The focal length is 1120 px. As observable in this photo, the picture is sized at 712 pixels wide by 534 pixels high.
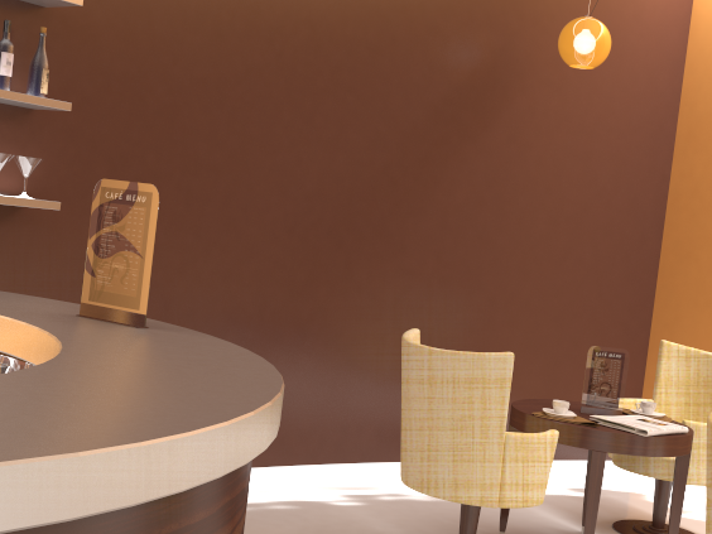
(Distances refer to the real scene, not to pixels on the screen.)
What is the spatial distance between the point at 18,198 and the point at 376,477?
9.57 ft

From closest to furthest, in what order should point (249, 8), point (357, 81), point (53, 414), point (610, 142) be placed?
point (53, 414)
point (249, 8)
point (357, 81)
point (610, 142)

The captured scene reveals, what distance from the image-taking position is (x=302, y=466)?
6.35m

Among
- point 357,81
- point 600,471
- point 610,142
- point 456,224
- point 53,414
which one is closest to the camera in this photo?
point 53,414

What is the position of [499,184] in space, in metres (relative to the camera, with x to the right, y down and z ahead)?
(0.87, -0.50, 6.81)

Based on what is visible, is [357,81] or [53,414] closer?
[53,414]

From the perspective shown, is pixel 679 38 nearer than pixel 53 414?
No

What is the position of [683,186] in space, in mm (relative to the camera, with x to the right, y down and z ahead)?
(2160, -533, 7355)

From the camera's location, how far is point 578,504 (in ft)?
21.4

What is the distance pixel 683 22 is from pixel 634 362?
2290mm

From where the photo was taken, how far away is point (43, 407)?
191cm

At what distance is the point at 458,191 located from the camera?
6.65m

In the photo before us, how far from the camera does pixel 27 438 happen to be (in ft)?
5.46

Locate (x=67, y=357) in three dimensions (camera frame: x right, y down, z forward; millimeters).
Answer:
(-641, 202, 2495)

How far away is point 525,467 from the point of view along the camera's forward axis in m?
4.73

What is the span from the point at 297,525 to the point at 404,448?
778 millimetres

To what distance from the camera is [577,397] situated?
7.27 meters

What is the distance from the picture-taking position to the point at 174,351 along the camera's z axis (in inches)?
111

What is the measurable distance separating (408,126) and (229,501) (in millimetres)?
4424

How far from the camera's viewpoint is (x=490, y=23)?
6652 mm

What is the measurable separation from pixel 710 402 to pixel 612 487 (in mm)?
1148

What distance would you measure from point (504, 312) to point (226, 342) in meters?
4.01
